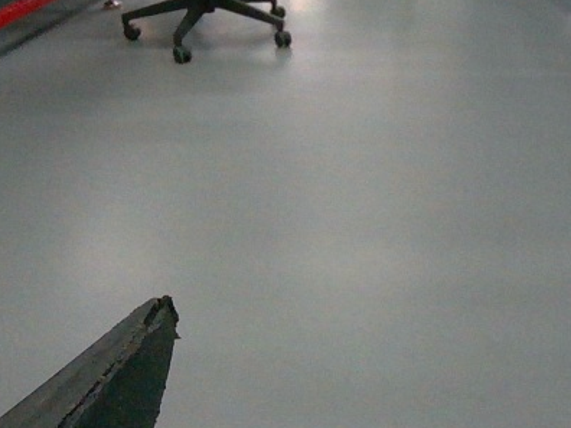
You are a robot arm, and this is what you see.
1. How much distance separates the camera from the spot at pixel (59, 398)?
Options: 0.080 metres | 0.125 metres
0.080 metres
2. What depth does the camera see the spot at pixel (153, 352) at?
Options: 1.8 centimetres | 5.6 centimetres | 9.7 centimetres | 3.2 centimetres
9.7 centimetres
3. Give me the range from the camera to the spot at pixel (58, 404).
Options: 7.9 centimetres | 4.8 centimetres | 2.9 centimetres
7.9 centimetres
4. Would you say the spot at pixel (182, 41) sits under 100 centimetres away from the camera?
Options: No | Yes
No
